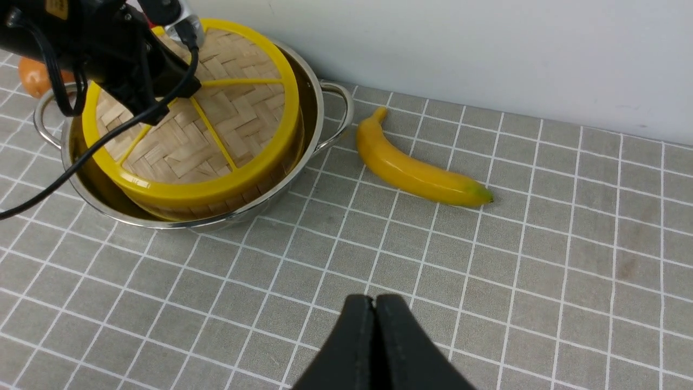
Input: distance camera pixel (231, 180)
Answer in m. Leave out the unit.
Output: 0.480
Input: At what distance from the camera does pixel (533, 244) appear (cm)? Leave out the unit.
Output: 53.4
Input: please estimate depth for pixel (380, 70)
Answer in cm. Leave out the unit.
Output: 62.9
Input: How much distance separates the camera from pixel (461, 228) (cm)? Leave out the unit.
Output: 54.5
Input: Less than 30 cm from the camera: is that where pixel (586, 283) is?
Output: no
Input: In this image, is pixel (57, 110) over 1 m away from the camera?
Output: no
